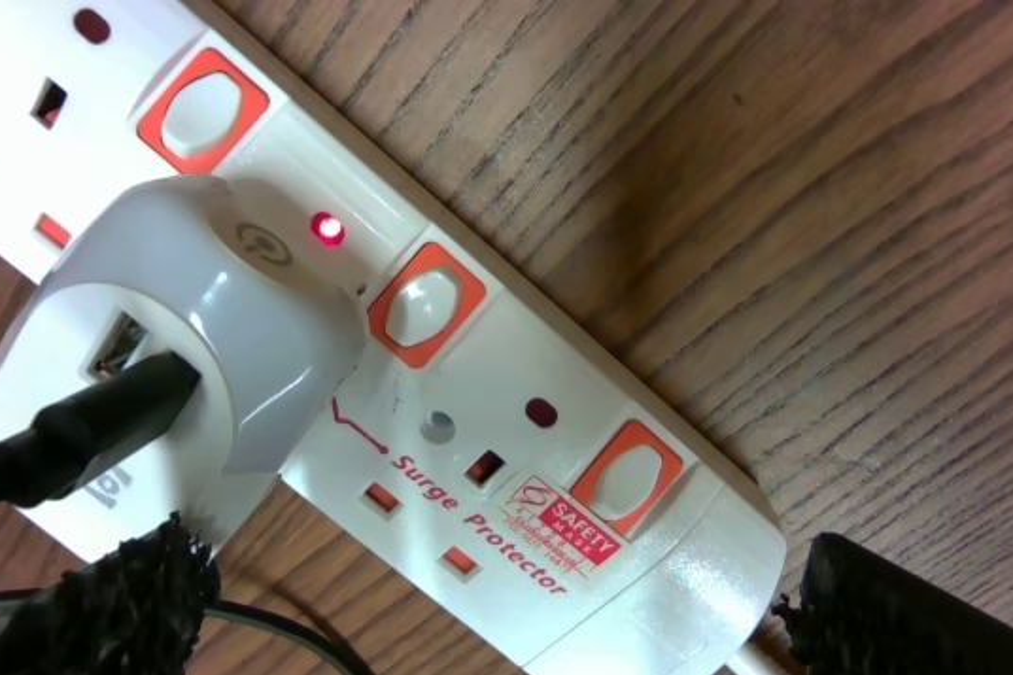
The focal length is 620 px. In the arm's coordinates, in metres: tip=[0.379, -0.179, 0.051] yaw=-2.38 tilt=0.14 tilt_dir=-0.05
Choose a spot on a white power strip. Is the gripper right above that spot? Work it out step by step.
White power strip: pixel (496, 456)
Spot straight below the gripper: (523, 462)
Offset right in the image ≈ -0.005 m
Offset up in the image ≈ 0.001 m
Image right, in the arm's axes = (cos(yaw), sin(yaw)) = (cos(-2.38), sin(-2.38)) = (-0.724, -0.690)
Image up, in the arm's axes = (-sin(yaw), cos(yaw)) = (0.690, -0.724)
Move = offset right × image right + offset up × image up = -0.005 × (-0.724, -0.690) + 0.001 × (0.690, -0.724) = (0.004, 0.003) m
New position = tip + move = (0.379, -0.179) + (0.004, 0.003) = (0.383, -0.176) m
Distance to move = √(0.004² + 0.003²) = 0.005 m
Lined up (within 0.02 m)? 0.005 < 0.02, so yes
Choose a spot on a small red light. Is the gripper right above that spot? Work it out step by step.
Small red light: pixel (327, 225)
Spot straight below the gripper: (523, 462)
Offset right in the image ≈ -0.037 m
Offset up in the image ≈ 0.047 m
Image right, in the arm's axes = (cos(yaw), sin(yaw)) = (cos(-2.38), sin(-2.38)) = (-0.724, -0.690)
Image up, in the arm's axes = (-sin(yaw), cos(yaw)) = (0.690, -0.724)
Move = offset right × image right + offset up × image up = -0.037 × (-0.724, -0.690) + 0.047 × (0.690, -0.724) = (0.059, -0.008) m
New position = tip + move = (0.379, -0.179) + (0.059, -0.008) = (0.438, -0.187) m
Distance to move = √(0.059² + (-0.008)²) = 0.060 m
Lined up (within 0.02 m)? 0.060 ≥ 0.02, so no
